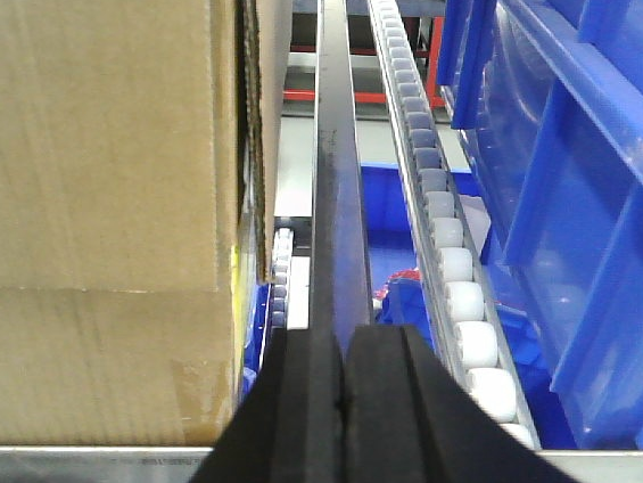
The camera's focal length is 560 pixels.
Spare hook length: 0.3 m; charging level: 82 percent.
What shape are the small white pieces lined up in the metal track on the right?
They are rounded, like short cylinders or wheels.
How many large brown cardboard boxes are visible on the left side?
One.
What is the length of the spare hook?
The spare hook is 0.3 m long.
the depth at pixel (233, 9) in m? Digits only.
0.178
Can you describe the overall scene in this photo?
The view looks along metal rails on what appears to be a storage rack, with a brown cardboard surface on the left and blue plastic on the right. Rows of small rollers run along the rails, and more blue material lies behind them. The dark tips of a gripper reach in from the bottom edge.
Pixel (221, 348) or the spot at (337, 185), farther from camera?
spot at (337, 185)
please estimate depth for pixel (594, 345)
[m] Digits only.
0.279
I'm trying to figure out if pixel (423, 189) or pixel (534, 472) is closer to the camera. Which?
pixel (534, 472)
